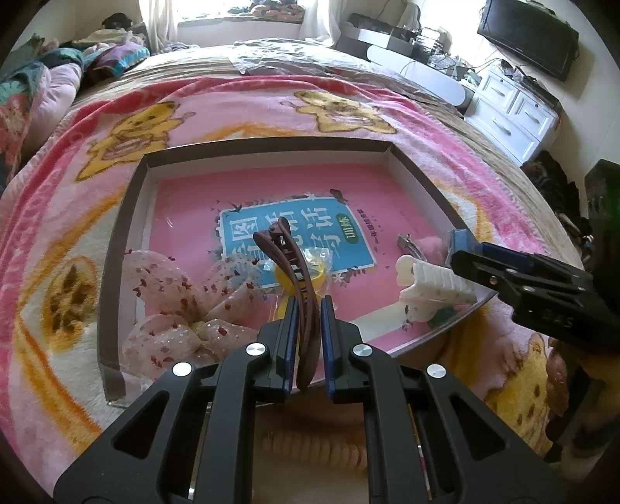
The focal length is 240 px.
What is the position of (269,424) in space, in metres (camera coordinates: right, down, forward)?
(-0.024, 0.108, 0.115)

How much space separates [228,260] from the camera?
0.510 ft

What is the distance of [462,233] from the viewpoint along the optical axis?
6.83 inches

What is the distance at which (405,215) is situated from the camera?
246 mm

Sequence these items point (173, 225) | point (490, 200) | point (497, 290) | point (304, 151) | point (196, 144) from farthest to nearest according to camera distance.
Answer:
point (490, 200)
point (304, 151)
point (196, 144)
point (173, 225)
point (497, 290)

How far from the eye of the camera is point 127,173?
0.222 m

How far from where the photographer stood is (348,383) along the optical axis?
0.065m

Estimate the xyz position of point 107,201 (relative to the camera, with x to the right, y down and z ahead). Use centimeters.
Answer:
(-22.6, -5.1, 19.2)

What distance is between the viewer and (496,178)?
15.01 inches

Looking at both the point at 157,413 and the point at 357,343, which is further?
the point at 357,343

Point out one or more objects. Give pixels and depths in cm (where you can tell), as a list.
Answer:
- pink spotted fabric bow [174, 310]: 12.0 cm
- shallow brown-rimmed box [116, 248]: 13.1 cm
- metal clip [411, 244]: 19.8 cm
- long dark brown hair clip [295, 264]

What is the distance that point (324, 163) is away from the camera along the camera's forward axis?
27.6cm

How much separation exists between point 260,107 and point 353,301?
0.359 meters

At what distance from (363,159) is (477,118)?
4.834 feet

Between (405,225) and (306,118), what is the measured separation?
0.817 ft

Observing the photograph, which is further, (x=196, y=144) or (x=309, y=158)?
(x=309, y=158)

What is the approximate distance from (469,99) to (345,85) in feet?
4.047

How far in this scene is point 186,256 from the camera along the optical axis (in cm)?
17.3
